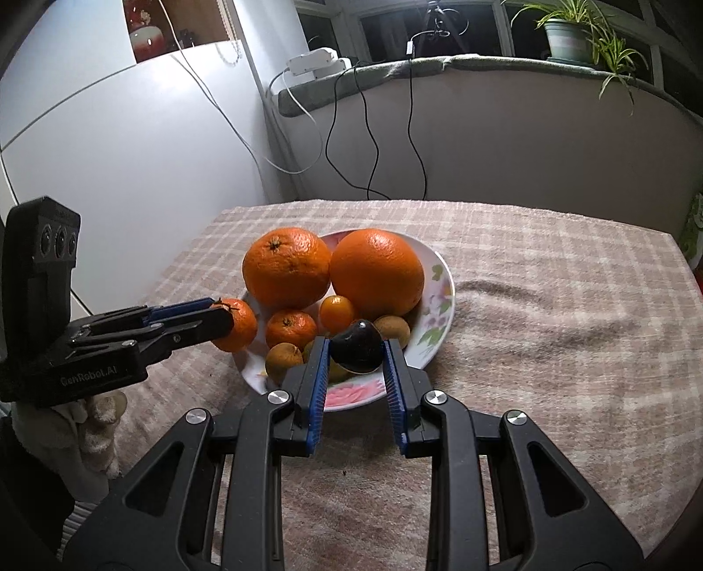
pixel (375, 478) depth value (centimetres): 12.6
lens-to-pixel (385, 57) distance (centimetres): 100.0
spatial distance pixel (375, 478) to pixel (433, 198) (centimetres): 60.9
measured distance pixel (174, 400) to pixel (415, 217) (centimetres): 33.1
